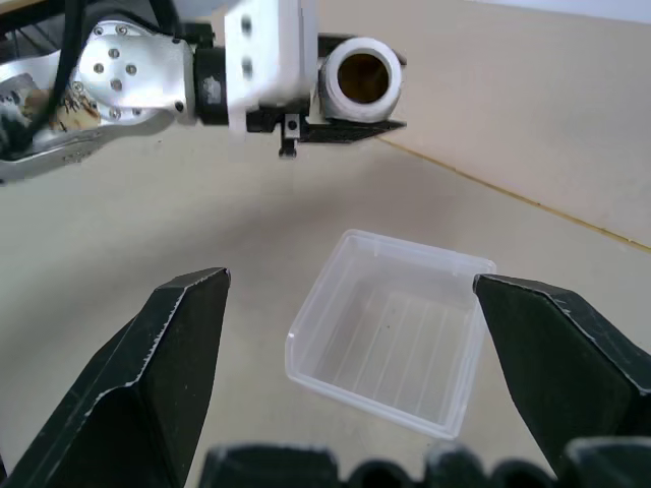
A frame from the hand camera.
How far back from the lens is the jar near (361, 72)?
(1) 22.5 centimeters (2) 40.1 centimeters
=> 1
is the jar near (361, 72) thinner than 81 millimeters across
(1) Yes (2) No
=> 1
